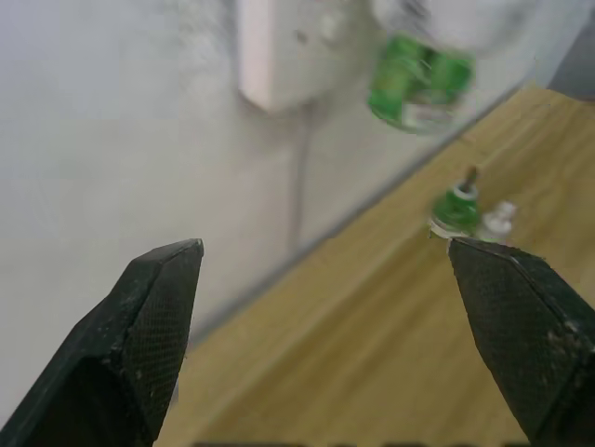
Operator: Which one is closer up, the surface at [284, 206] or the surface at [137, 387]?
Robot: surface at [137, 387]
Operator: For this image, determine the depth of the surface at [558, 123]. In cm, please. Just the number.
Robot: 49.1
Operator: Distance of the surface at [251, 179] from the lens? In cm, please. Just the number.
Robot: 30.6
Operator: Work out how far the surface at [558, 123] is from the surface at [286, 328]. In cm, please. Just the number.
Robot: 46.6
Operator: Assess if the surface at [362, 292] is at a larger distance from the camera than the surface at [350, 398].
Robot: Yes.
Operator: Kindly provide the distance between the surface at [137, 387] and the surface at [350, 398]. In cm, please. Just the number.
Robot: 24.0
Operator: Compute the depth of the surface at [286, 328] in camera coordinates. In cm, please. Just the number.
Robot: 30.8
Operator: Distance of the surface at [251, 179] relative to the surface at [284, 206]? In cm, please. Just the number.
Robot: 6.9
